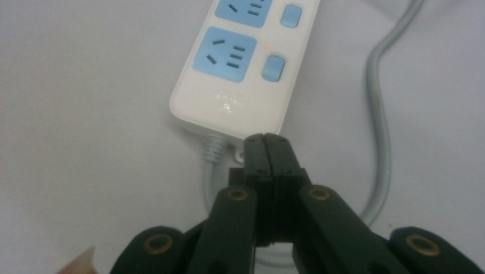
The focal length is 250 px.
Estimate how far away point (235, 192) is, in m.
0.074
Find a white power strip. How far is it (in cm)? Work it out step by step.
Location: (231, 94)
Edges: (194, 45), (295, 79)
Size in pixels = √((295 − 194)² + (79 − 45)²) = 107 px
Actual size ≈ 6.9 cm
Depth = focal length × actual size / size in pixels = 250 × 6.9 / 107 = 16.1 cm
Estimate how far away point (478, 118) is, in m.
0.181
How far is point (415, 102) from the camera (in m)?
0.184
